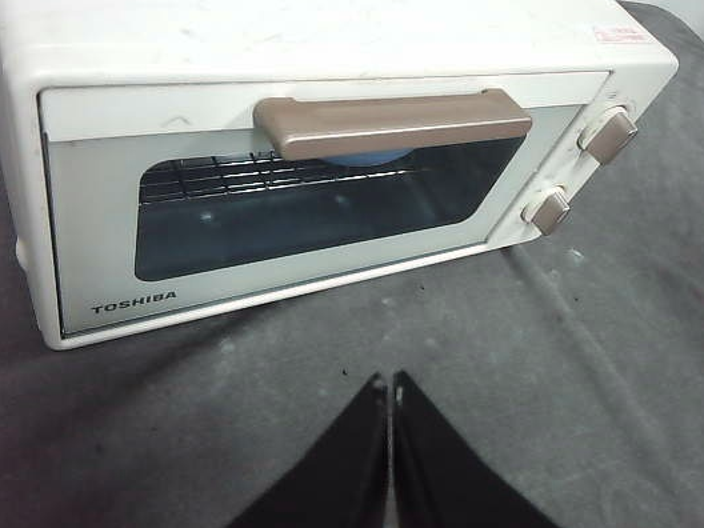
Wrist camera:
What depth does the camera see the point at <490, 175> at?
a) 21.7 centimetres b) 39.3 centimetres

b)

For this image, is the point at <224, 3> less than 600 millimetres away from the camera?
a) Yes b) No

a)

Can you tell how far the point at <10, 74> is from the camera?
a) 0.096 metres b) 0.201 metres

b)

